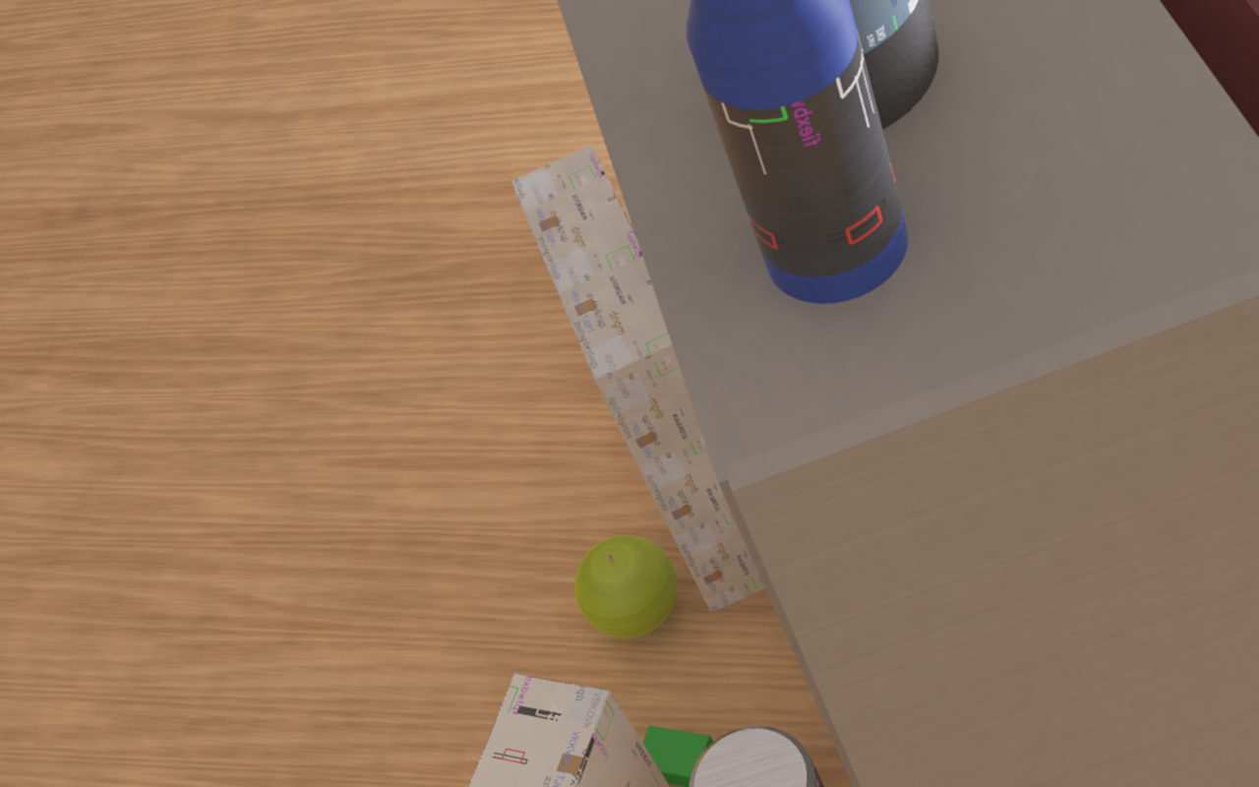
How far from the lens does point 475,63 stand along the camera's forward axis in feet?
5.444

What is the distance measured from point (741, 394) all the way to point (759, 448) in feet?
0.083

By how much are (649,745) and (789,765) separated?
0.161 meters

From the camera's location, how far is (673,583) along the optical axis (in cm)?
119.7

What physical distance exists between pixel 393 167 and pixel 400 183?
0.079 feet

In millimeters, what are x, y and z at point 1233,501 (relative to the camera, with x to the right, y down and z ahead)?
(232, 41, 679)

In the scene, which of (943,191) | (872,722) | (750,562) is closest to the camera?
(943,191)

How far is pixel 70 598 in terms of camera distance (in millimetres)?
1398

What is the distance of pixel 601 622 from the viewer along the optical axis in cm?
118.9

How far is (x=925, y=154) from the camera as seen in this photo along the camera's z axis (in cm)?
67.5

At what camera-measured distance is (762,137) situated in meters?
0.581

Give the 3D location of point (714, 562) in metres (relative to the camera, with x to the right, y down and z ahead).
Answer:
(0.056, 0.112, 1.177)

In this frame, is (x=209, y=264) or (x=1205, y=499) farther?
(x=209, y=264)

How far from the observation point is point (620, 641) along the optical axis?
1224 mm

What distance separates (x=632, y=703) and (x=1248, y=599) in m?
0.536

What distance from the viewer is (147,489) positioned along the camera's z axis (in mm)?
1446

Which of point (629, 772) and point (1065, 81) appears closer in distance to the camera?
point (1065, 81)
